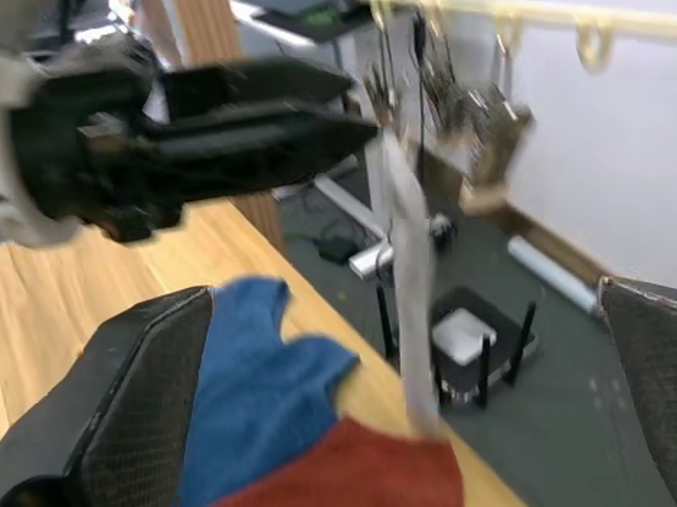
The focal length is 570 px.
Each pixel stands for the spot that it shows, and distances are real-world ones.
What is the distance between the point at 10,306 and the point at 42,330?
5.4 centimetres

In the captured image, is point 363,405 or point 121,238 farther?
point 363,405

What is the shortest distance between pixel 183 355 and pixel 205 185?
9.5 centimetres

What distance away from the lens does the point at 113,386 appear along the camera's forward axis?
68 millimetres

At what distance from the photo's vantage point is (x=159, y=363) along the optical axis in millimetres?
79

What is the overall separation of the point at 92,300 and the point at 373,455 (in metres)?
0.287

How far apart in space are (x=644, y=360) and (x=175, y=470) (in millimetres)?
75

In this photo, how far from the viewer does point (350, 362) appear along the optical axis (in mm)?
395

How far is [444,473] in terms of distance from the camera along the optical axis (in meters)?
0.329

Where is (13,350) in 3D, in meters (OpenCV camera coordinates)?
(-0.258, 0.077, 0.456)

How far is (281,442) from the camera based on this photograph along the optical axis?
14.05 inches

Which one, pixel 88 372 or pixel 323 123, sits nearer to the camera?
pixel 88 372

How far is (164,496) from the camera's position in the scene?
0.080m

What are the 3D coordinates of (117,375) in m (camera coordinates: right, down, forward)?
(-0.027, 0.015, 0.070)

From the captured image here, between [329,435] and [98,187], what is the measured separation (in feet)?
0.787

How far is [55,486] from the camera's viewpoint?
0.191 feet

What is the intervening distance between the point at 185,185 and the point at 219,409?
0.240m

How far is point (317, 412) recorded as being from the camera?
36.8 cm

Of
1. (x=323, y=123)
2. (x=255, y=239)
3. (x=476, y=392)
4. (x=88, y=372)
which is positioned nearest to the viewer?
(x=88, y=372)

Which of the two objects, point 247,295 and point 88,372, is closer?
point 88,372

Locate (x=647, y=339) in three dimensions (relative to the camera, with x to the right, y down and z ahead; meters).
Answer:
(0.049, 0.014, 0.087)

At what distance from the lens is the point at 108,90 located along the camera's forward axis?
165 mm

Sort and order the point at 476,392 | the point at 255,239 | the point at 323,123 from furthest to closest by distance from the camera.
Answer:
the point at 476,392 > the point at 255,239 > the point at 323,123
